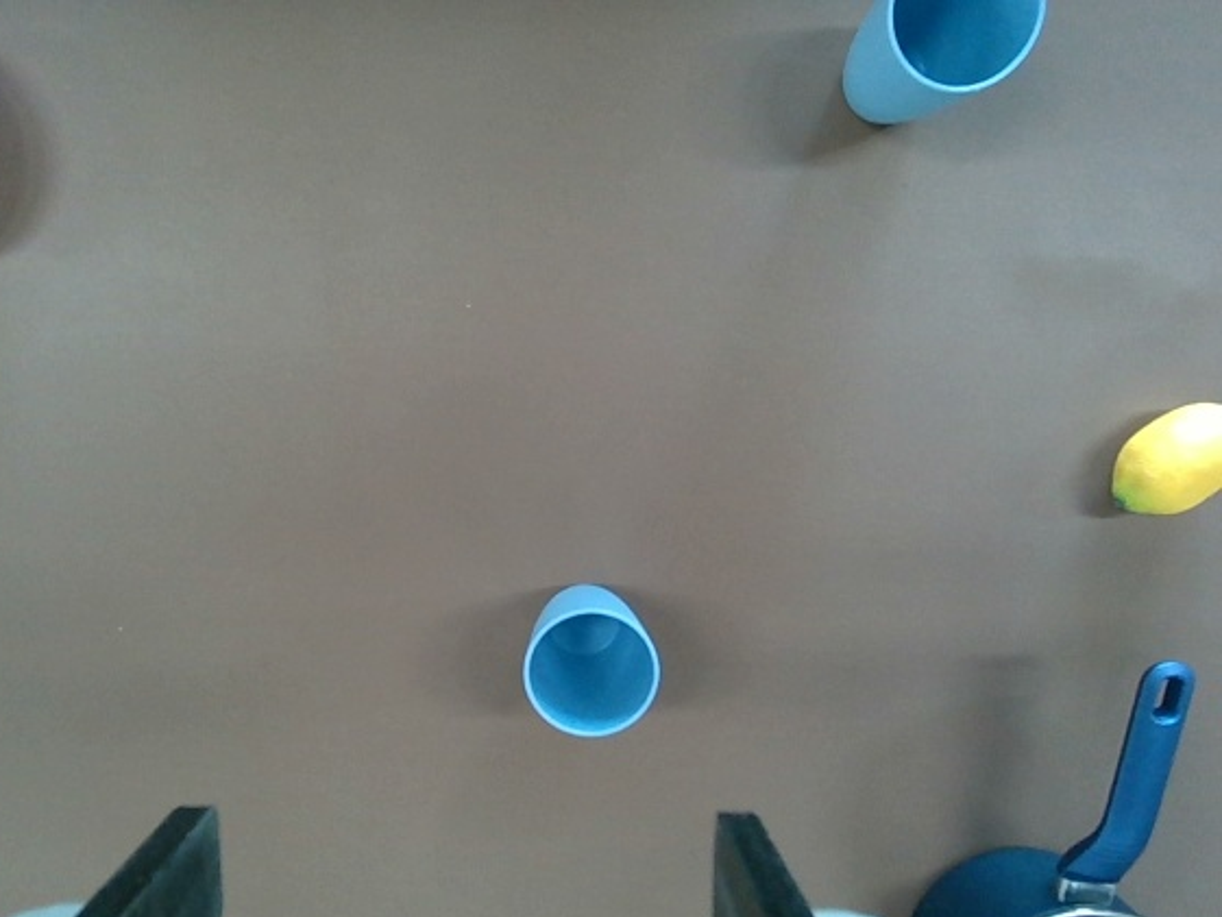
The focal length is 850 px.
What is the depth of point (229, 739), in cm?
61.2
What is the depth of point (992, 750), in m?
0.601
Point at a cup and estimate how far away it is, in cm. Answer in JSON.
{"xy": [909, 81], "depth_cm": 45.6}
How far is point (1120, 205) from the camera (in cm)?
53.2
